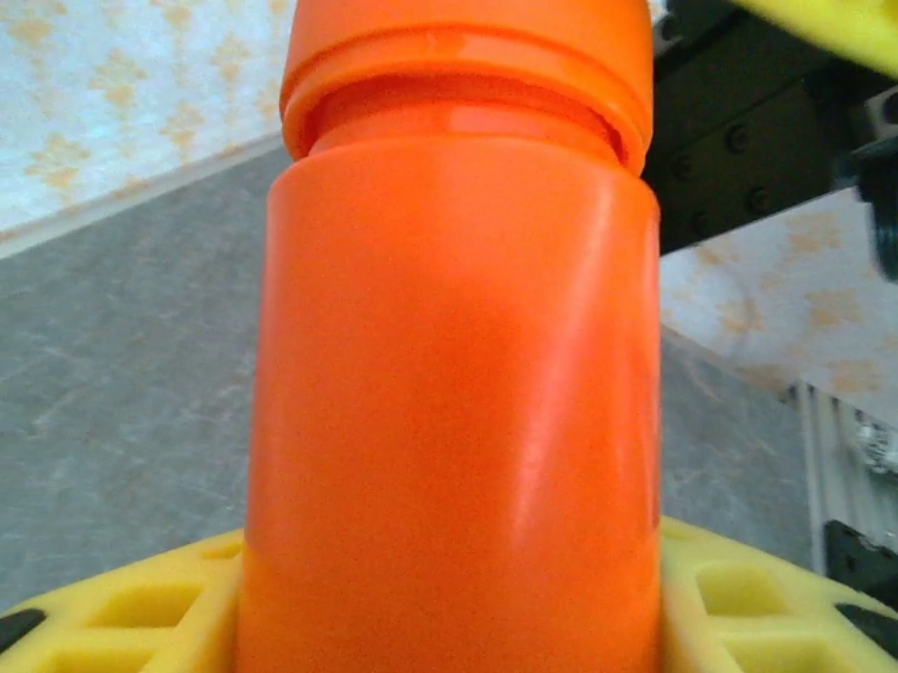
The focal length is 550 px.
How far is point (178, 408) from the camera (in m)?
0.394
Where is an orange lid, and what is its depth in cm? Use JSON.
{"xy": [584, 49], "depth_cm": 6.0}
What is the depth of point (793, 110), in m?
0.115
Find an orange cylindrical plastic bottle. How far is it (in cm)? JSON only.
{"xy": [453, 468], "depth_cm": 5.4}
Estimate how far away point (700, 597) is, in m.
0.061
